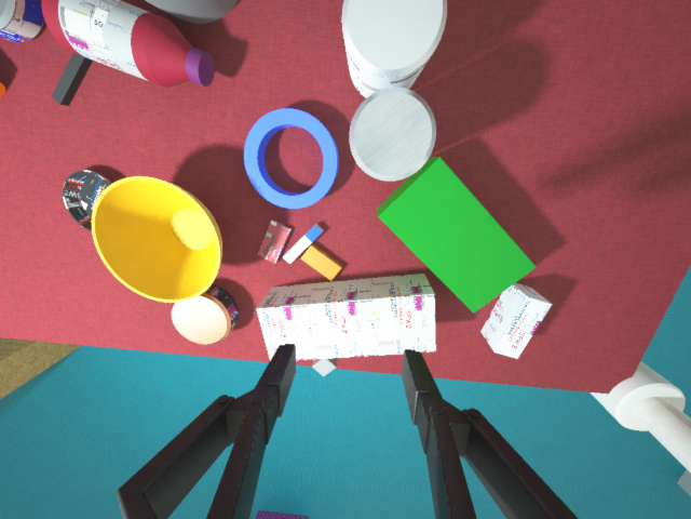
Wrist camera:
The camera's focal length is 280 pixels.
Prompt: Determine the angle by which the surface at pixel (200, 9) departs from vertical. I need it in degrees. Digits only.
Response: 5

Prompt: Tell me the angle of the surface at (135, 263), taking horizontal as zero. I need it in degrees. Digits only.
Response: 62

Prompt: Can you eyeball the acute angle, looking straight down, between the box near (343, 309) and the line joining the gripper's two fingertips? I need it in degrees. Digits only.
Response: 9

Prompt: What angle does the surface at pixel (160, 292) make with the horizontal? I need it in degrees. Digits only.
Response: 71

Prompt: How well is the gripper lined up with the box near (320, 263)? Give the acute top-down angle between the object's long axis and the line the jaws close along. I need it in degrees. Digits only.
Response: 36

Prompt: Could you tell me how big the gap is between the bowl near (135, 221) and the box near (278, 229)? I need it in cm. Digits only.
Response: 4.7

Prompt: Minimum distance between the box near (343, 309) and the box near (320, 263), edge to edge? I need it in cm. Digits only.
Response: 0.5

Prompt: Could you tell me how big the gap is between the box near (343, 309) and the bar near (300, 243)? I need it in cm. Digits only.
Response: 3.5

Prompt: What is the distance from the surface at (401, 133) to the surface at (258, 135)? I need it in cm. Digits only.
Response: 17.4

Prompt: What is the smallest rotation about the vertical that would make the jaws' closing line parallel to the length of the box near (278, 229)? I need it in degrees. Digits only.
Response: 65

